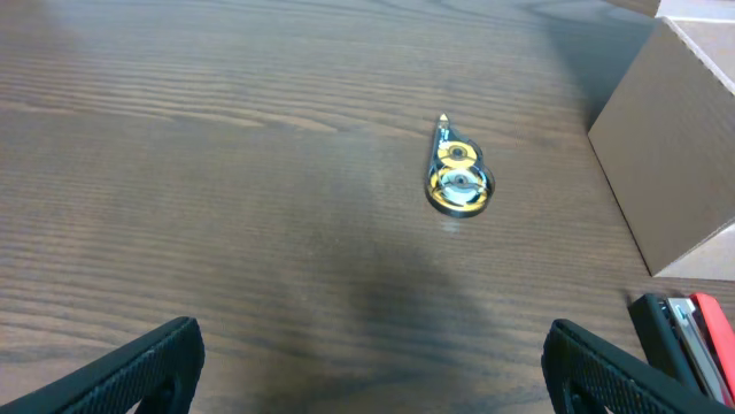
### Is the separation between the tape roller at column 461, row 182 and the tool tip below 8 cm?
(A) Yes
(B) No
(B) No

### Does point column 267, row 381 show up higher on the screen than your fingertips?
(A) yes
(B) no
(B) no

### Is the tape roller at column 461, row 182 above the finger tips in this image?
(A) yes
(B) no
(A) yes

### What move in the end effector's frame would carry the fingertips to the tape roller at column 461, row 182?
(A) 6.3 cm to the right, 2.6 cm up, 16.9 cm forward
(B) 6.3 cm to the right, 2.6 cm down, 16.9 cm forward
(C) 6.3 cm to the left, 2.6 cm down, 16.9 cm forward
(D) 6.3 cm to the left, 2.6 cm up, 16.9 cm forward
(B) 6.3 cm to the right, 2.6 cm down, 16.9 cm forward

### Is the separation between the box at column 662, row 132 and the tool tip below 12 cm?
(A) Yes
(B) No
(B) No

